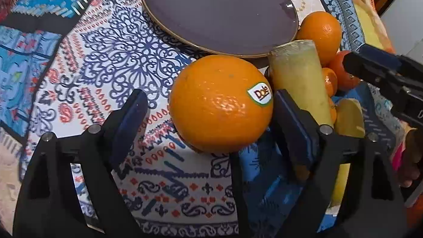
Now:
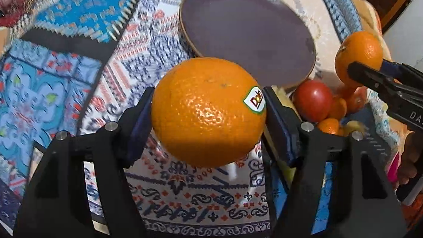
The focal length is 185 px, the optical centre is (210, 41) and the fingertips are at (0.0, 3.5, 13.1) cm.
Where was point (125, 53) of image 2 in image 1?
[85, 26]
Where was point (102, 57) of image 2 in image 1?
[63, 31]
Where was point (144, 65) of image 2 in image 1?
[102, 37]
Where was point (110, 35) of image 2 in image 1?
[74, 10]
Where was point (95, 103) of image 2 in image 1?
[50, 76]
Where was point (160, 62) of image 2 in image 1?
[119, 33]
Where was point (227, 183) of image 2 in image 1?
[181, 171]
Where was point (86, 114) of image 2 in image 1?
[40, 86]
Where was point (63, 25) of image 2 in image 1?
[34, 6]
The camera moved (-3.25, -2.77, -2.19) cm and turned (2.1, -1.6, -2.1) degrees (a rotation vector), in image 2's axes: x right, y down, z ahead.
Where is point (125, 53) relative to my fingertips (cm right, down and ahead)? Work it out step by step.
Same point in image 1: (85, 26)
Lens distortion: too large to triangulate
Depth by eye: about 19.0 cm
Right of the camera: about -9.5 cm
Down from the camera: about 1.3 cm
Offset = (right, down, depth) - fingertips = (-9.5, 1.3, 19.0) - (0.0, 3.5, 13.1) = (-9.5, -2.2, 5.9) cm
If I closed now, would that point be between the fingertips? no
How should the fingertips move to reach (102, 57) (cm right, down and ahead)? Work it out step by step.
Same point in image 1: (63, 31)
Lens distortion: too large to triangulate
Depth by eye: about 17.7 cm
Right of the camera: about -11.9 cm
Down from the camera: about 1.7 cm
Offset = (right, down, depth) - fingertips = (-11.9, 1.7, 17.7) - (0.0, 3.5, 13.1) = (-11.9, -1.8, 4.6) cm
If I closed now, would that point be between the fingertips? no
